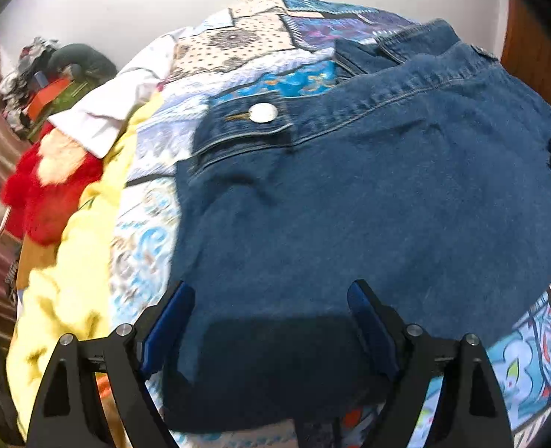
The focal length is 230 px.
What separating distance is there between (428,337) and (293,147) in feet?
0.475

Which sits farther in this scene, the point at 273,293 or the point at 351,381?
the point at 273,293

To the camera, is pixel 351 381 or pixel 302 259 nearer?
pixel 351 381

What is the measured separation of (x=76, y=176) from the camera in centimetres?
24.0

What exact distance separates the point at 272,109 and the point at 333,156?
0.056 m

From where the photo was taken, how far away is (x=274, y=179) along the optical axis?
0.153 metres

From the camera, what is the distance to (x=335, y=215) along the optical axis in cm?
13.9

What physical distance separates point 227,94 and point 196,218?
159mm

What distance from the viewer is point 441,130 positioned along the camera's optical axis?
14.2 cm

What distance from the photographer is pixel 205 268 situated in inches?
5.05

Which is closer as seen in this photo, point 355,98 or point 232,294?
point 232,294

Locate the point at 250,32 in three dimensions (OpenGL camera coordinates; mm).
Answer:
(-48, 391, -341)

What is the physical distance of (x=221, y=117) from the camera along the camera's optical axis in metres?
0.143

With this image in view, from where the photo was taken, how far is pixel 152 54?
39.2cm

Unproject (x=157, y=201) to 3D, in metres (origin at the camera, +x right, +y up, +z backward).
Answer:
(-0.093, 0.018, -0.162)

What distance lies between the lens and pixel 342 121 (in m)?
0.163

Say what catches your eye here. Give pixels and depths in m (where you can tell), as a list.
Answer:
- large blue denim jacket (361, 206): 0.139 m
- red plush toy (45, 192)
- metal button (262, 114): 0.141 m
- white cloth (119, 106): 0.295 m
- yellow blanket (75, 281)
- patchwork bedspread (149, 236): 0.145 m

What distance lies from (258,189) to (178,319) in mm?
95
